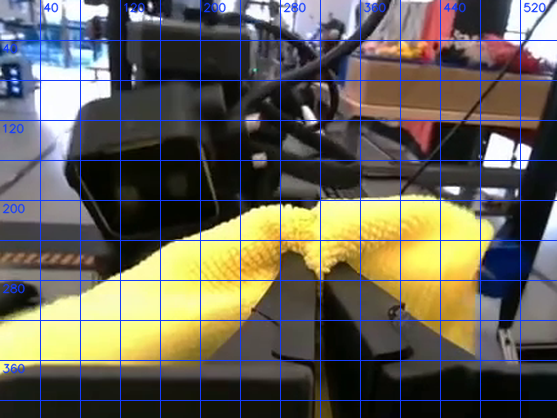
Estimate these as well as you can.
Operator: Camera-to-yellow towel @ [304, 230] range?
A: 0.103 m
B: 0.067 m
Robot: A
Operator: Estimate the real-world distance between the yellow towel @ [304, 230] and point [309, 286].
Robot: 0.020 m.
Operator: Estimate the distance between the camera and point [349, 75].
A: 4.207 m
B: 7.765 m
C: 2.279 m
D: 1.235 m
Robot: C
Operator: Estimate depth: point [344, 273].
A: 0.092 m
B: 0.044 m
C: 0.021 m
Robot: A
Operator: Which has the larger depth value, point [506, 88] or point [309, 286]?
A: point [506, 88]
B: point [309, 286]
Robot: A
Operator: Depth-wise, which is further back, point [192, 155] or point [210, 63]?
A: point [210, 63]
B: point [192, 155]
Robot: A
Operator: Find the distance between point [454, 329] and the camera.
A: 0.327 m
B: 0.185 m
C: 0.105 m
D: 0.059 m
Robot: C
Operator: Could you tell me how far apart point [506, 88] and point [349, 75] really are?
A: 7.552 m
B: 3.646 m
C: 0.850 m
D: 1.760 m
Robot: C
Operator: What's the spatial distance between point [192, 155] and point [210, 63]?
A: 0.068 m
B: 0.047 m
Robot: A
